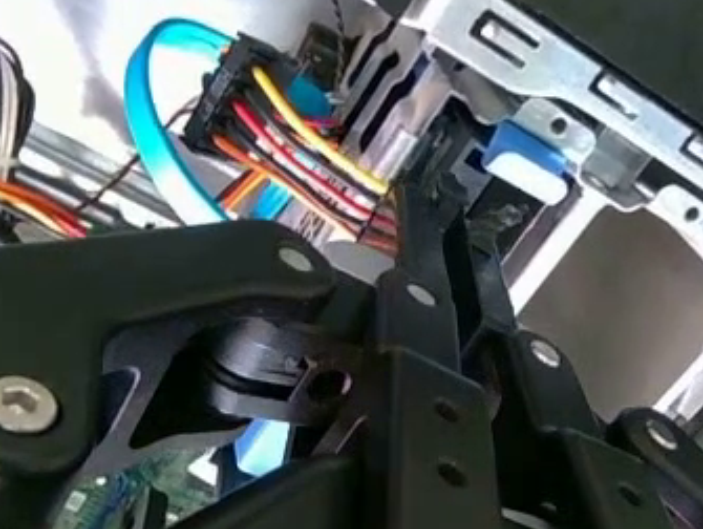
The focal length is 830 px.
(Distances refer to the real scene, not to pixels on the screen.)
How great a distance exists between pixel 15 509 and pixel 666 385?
0.502ft

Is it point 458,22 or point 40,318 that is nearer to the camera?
point 40,318

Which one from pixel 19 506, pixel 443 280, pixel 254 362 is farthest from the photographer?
pixel 443 280

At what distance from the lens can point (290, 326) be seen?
4.29 inches

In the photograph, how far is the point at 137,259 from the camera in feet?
0.314

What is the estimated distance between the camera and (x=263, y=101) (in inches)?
6.48

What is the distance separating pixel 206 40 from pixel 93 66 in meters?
0.136

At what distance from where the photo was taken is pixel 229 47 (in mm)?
162

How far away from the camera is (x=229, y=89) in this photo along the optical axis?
16.0 centimetres

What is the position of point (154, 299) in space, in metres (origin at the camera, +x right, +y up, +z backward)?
(-0.022, -0.004, -0.091)

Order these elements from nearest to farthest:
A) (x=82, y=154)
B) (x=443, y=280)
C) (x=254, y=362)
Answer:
1. (x=254, y=362)
2. (x=443, y=280)
3. (x=82, y=154)

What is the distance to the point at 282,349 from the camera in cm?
11.1

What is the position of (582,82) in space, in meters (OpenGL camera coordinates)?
(0.041, 0.032, -0.146)

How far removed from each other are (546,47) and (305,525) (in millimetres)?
97

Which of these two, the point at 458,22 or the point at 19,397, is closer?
the point at 19,397

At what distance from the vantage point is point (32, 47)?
1.004ft

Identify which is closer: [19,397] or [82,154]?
[19,397]

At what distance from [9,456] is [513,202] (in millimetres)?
128

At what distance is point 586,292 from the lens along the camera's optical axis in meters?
0.268

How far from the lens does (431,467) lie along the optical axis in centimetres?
8.2

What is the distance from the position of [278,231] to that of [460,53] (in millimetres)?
51

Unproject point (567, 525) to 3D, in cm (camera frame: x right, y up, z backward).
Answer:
(2.4, -3.0, -9.2)

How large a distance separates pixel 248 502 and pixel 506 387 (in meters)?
0.052
